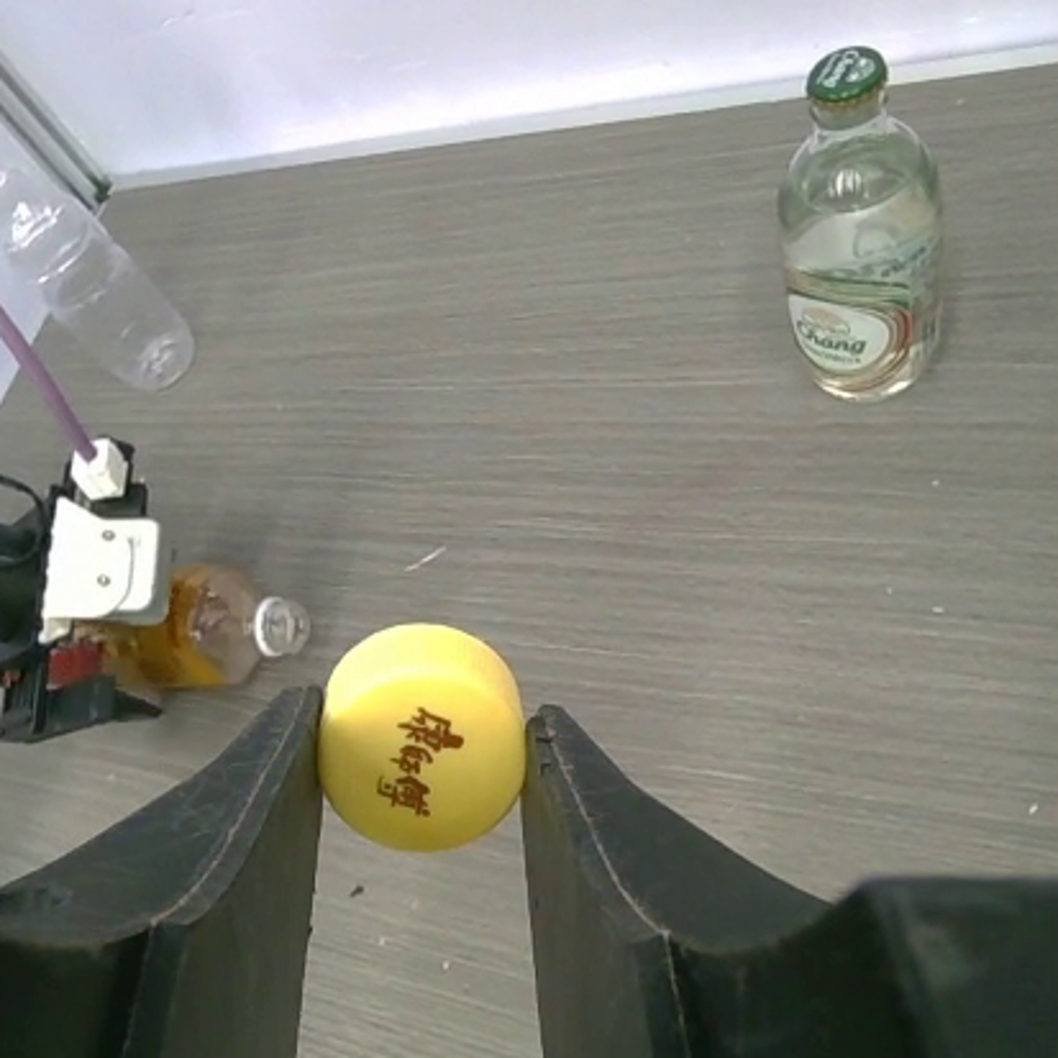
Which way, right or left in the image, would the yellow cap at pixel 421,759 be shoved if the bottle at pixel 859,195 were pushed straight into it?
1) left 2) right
1
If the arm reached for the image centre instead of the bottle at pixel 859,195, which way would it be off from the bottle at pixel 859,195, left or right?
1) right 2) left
2
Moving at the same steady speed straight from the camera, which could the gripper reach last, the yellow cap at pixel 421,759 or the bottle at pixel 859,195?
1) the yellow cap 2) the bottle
2
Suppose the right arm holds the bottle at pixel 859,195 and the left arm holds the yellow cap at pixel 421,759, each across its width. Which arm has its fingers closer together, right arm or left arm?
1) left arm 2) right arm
1
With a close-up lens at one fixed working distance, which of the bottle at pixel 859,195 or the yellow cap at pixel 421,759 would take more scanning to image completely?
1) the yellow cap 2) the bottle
2
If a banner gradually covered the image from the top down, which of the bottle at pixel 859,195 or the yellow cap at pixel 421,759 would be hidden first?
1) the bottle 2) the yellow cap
1
